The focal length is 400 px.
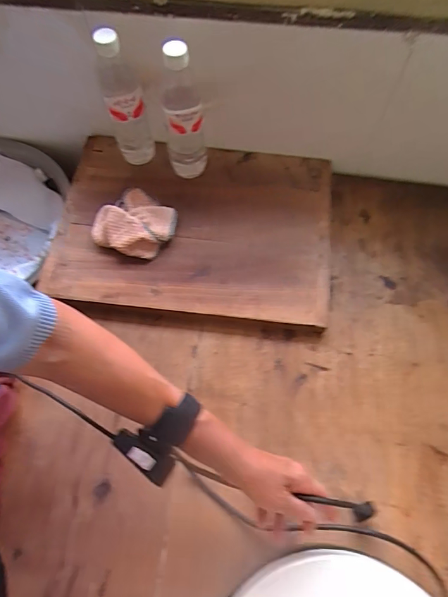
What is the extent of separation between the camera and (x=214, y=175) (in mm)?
727

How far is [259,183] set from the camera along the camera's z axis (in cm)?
72.3

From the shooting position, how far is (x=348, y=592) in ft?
1.391

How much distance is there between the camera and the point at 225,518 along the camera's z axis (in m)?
0.548

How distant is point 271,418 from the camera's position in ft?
1.965

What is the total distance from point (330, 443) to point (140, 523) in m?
0.290

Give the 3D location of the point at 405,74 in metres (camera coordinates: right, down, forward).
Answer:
(0.268, -0.332, 0.592)

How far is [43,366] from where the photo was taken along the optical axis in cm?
36.3

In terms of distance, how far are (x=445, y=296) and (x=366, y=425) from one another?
265mm

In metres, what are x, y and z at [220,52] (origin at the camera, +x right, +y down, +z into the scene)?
(-0.005, -0.362, 0.588)

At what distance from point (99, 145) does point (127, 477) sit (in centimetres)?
57.3

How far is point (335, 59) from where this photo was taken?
0.574 m

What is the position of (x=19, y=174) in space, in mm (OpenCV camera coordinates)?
(-416, -252, 812)

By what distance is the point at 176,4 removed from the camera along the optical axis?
53.3 cm

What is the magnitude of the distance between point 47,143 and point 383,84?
2.023 feet

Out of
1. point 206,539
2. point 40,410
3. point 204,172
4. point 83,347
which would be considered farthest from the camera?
point 204,172

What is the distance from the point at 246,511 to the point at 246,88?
64.0 centimetres

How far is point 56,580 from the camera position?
528 mm

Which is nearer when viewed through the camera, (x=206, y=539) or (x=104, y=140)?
(x=206, y=539)

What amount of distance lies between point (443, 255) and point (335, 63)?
36.8 centimetres

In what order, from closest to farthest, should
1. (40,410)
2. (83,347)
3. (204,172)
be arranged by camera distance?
(83,347) → (40,410) → (204,172)

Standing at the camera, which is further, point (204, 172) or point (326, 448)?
point (204, 172)

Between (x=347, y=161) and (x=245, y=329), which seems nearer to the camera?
(x=245, y=329)
